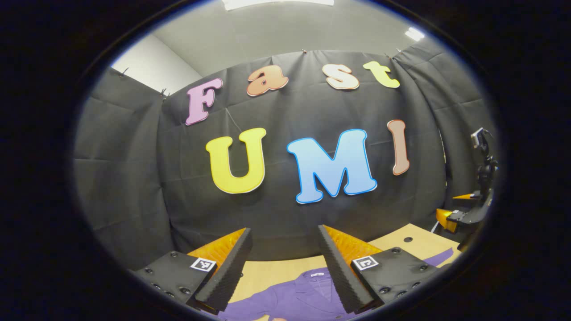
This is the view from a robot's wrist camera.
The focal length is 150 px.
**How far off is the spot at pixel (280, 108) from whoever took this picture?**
Roughly 30.8 inches.

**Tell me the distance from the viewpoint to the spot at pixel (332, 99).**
Around 28.9 inches.

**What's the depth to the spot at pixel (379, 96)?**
Roughly 26.7 inches from the viewpoint.

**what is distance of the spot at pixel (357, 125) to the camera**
The spot at pixel (357, 125) sits about 26.6 inches away.

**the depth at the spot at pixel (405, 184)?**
Depth: 24.3 inches.

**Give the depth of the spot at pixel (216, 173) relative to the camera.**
Approximately 29.8 inches.

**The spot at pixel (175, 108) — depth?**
35.0 inches, roughly.

